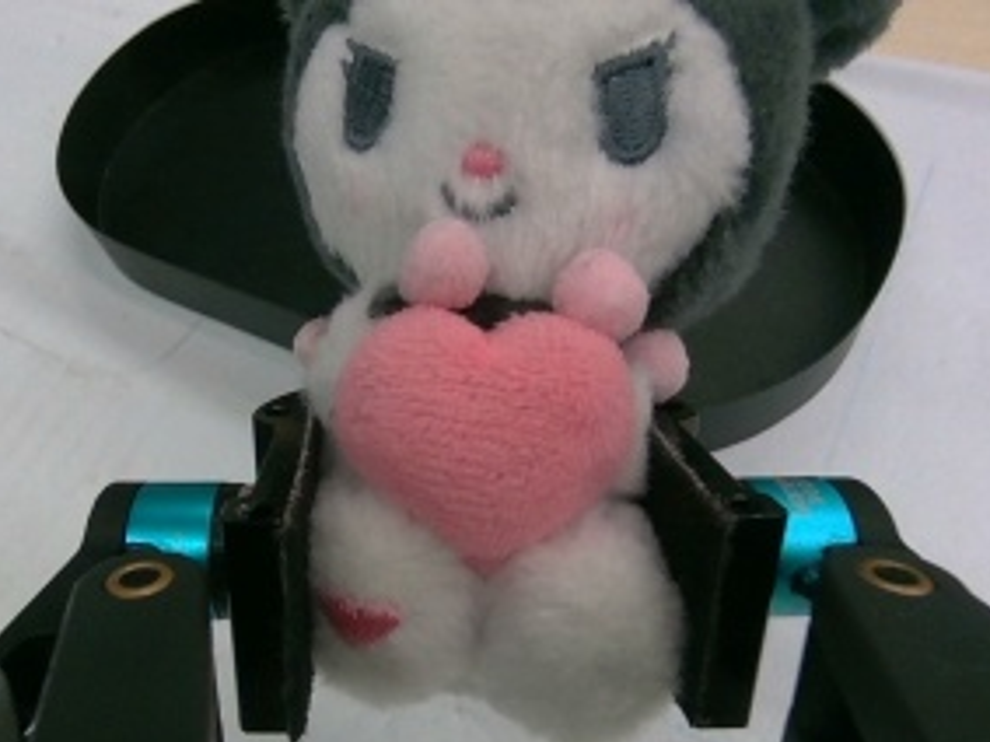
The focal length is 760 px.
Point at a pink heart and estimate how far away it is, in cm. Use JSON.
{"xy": [484, 418], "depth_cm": 7.5}
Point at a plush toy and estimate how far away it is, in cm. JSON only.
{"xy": [543, 148], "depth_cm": 7.5}
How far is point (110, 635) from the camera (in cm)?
6.1
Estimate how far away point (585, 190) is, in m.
0.076
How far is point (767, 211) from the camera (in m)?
0.081
